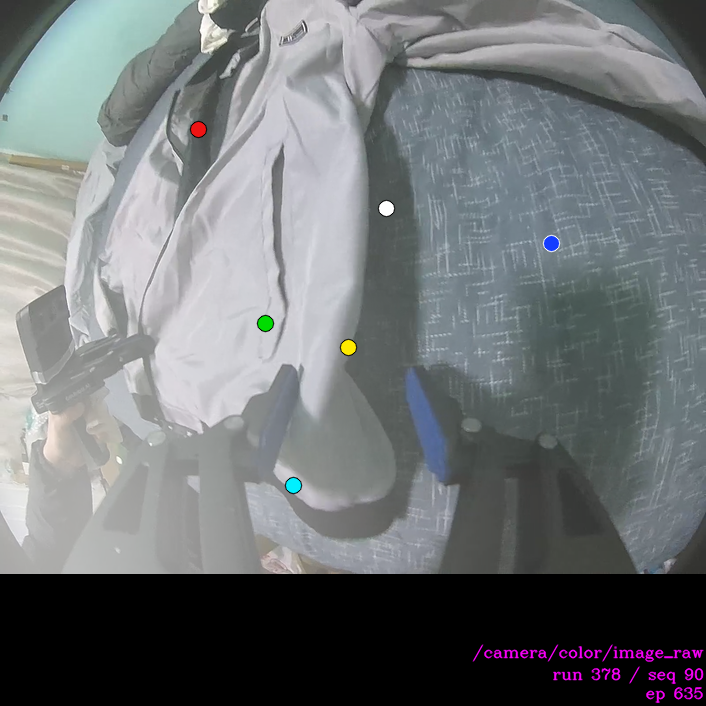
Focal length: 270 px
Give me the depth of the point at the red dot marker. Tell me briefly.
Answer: The camera is 25.0 centimetres from the point at the red dot marker.
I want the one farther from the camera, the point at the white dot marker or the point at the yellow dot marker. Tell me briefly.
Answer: That's the point at the white dot marker.
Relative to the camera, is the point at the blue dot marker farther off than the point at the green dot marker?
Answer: no
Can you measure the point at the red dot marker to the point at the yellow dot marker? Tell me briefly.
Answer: approx 33.9 centimetres
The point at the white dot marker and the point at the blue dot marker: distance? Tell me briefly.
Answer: ~9.5 centimetres
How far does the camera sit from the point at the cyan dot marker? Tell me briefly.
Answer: The point at the cyan dot marker sits about 10.9 centimetres away.
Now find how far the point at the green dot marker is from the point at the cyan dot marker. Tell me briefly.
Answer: Roughly 9.4 centimetres in a straight line.
